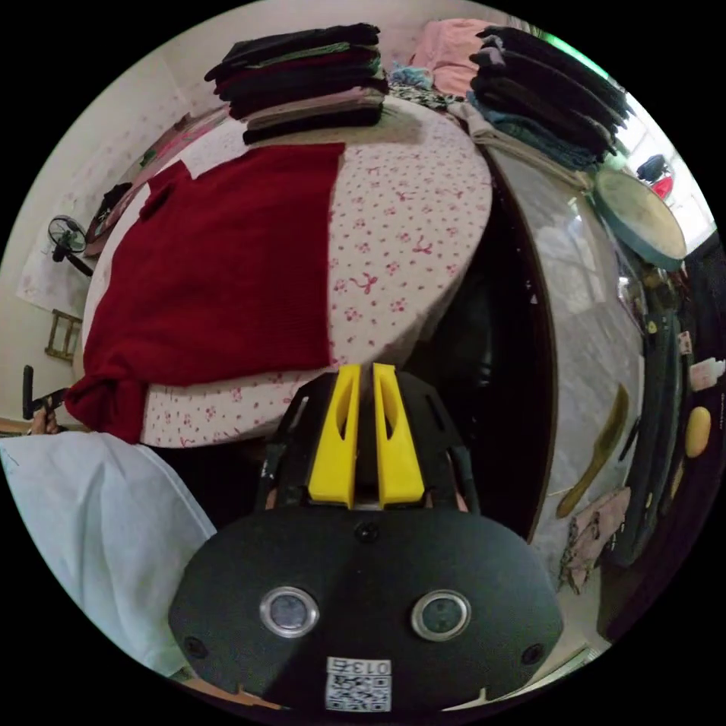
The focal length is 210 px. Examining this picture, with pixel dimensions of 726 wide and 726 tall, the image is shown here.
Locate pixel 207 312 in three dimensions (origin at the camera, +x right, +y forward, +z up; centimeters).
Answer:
(-22.5, 25.8, 7.4)

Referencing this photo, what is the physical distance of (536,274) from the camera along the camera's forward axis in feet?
0.799

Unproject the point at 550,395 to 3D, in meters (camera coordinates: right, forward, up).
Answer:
(0.259, 0.225, -0.043)

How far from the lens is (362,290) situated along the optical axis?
0.258 m

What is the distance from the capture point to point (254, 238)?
0.278 meters

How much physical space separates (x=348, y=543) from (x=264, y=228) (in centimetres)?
38.3

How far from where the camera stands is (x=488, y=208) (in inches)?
10.78

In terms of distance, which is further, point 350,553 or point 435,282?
point 435,282

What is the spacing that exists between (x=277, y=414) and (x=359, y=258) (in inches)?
8.78

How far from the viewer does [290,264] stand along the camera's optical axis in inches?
10.50

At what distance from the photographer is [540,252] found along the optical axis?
234mm

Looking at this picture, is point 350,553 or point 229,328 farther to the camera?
point 229,328

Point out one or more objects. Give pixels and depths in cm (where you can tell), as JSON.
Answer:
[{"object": "red long sleeve", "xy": [218, 264], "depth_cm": 27.1}, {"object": "clock", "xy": [640, 226]}, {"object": "table", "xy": [408, 226], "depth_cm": 27.1}]

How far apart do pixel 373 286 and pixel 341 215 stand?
138 millimetres

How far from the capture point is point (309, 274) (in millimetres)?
263

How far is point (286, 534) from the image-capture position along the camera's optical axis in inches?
1.69

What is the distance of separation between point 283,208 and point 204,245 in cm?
15.4
